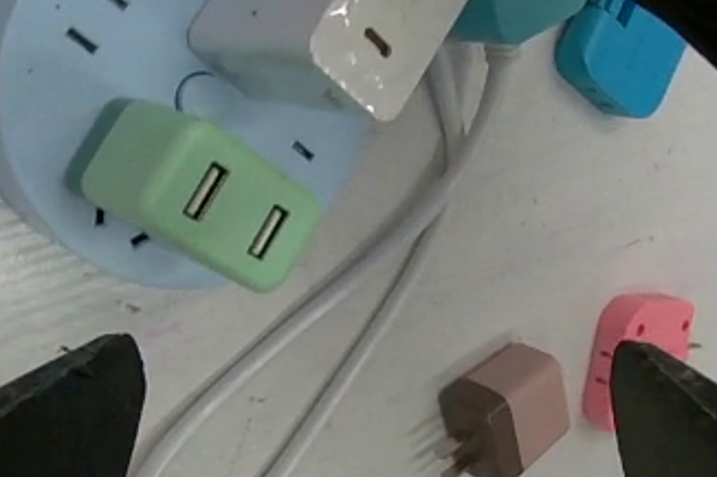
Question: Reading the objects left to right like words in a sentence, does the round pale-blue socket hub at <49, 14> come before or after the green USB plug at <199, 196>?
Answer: Before.

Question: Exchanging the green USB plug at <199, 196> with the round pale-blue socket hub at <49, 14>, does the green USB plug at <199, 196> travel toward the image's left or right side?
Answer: Left.

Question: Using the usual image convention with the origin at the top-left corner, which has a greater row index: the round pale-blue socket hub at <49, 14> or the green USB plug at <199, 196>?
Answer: The green USB plug.

